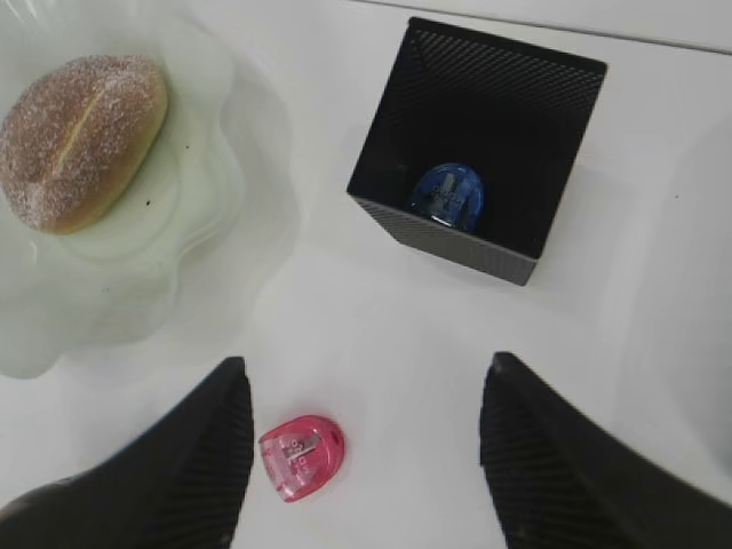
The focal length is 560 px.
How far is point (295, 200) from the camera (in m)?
0.320
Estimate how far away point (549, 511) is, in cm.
8.2
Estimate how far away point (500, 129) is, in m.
0.263
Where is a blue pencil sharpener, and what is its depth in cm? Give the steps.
Location: (448, 195)
Opposite edges: (418, 181), (483, 207)
Size in the image = √((483 - 418)² + (207 - 181)²) = 70 px
True size ≈ 3.4 cm
Distance from the camera = focal length · true size / size in the image = 560 · 3.4 / 70 = 27.2 cm
